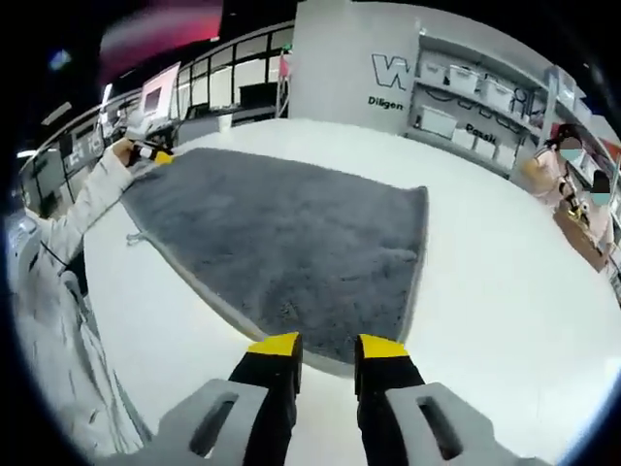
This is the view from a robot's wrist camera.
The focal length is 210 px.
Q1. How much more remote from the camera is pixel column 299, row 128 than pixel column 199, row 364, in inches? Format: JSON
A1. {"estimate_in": 27.1}

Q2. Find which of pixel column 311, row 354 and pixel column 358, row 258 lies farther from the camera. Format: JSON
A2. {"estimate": "pixel column 358, row 258"}

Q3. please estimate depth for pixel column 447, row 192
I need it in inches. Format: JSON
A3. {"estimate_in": 15.4}

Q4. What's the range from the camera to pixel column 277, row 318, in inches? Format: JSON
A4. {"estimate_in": 6.2}

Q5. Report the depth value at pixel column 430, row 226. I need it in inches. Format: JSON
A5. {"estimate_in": 11.0}

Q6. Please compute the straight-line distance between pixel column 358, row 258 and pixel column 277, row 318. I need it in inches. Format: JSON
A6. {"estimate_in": 4.1}

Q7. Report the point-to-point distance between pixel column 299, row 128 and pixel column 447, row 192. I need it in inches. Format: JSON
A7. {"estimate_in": 27.0}

